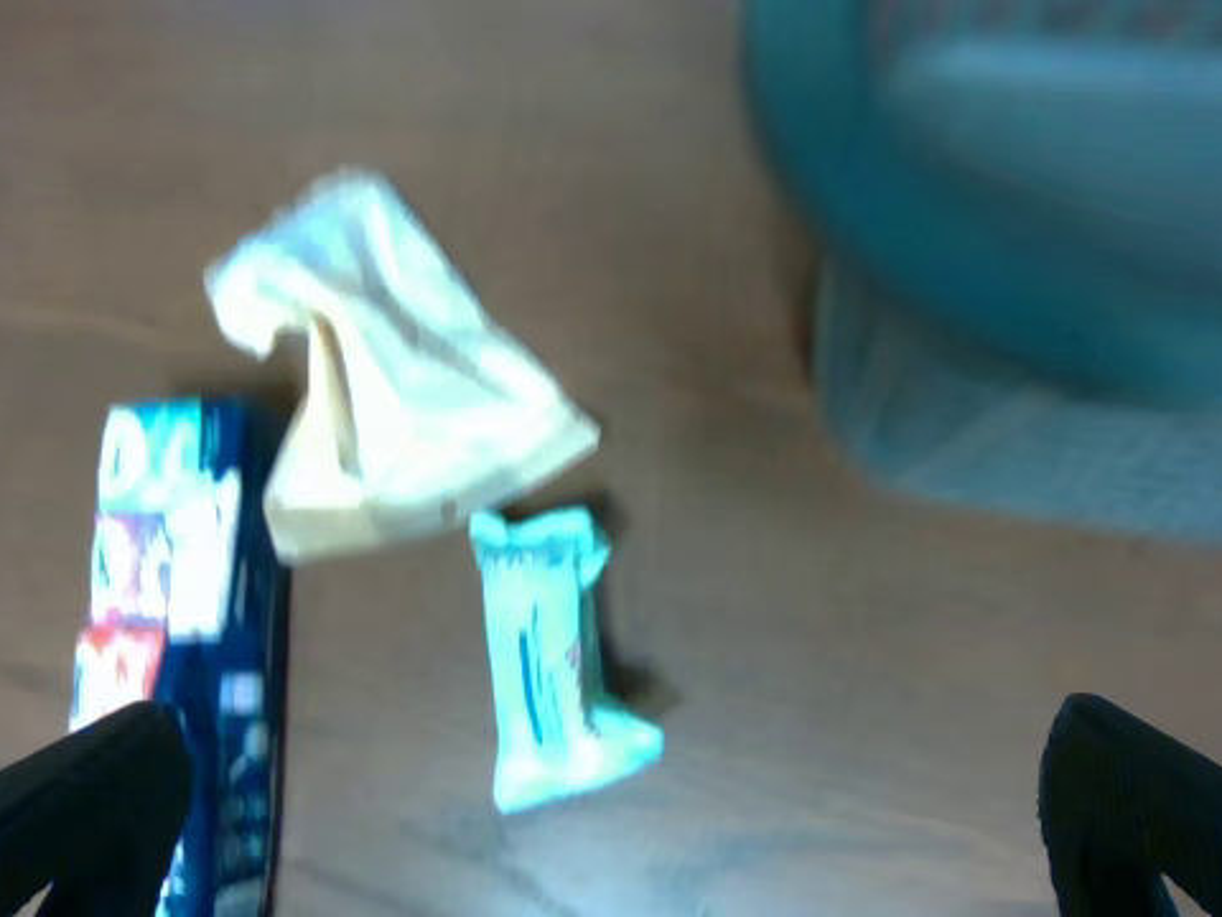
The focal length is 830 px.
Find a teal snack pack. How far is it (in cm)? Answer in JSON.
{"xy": [576, 742], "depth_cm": 33.8}
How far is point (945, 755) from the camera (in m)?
0.36
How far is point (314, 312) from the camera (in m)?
0.40
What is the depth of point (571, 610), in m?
0.35
